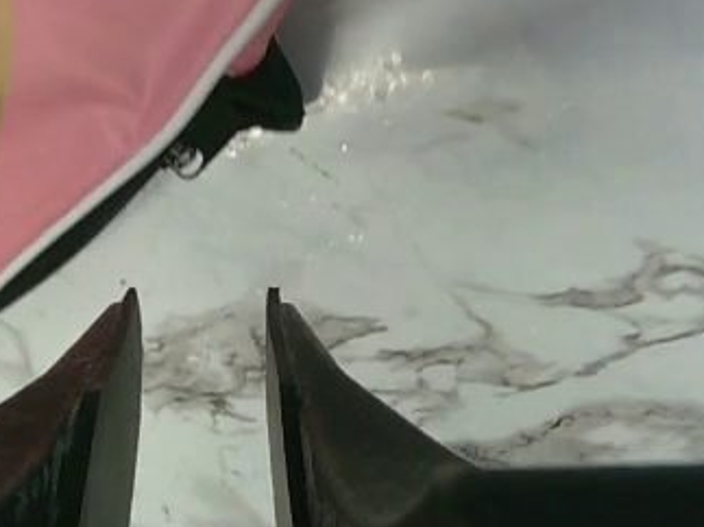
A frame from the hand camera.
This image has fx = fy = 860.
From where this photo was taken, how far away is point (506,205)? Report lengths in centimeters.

~19.0 cm

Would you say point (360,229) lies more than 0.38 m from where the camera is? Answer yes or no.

no

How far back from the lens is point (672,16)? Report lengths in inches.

~6.2 in

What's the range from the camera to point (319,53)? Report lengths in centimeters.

~17.8 cm

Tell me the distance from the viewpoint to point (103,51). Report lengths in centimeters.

~15.5 cm

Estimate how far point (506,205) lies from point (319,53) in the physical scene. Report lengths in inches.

~2.1 in

